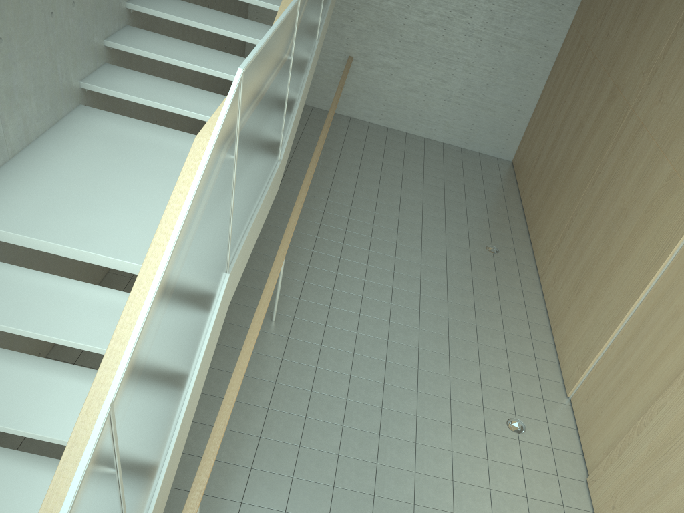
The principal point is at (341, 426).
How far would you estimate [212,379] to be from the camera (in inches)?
191

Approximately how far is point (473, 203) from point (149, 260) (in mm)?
7146

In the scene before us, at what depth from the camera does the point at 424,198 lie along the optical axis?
8.07 meters

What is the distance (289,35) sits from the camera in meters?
3.38

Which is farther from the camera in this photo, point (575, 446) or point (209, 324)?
point (575, 446)

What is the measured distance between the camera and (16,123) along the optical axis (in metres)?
3.52

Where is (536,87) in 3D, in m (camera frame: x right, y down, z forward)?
(3.05, -5.32, 8.90)

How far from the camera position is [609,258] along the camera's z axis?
5506 mm

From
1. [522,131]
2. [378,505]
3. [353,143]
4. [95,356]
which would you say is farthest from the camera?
[522,131]

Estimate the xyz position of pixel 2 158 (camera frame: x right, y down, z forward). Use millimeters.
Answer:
(-2070, -1632, 3458)

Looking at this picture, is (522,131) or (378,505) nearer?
(378,505)

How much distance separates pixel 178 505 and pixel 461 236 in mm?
5454

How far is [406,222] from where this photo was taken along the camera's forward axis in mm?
7466

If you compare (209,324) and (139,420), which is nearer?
(139,420)

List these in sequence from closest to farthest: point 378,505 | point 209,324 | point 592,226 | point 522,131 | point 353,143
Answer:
point 209,324 → point 378,505 → point 592,226 → point 353,143 → point 522,131

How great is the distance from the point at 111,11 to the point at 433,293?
154 inches

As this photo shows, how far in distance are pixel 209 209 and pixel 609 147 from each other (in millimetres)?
5433

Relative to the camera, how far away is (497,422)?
5.27 m

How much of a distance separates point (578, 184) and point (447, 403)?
11.4ft

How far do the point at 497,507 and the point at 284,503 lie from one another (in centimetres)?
173

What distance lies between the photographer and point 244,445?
14.6 feet

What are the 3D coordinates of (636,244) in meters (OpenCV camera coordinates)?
(2.63, -1.63, 5.08)

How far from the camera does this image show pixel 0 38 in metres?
3.19
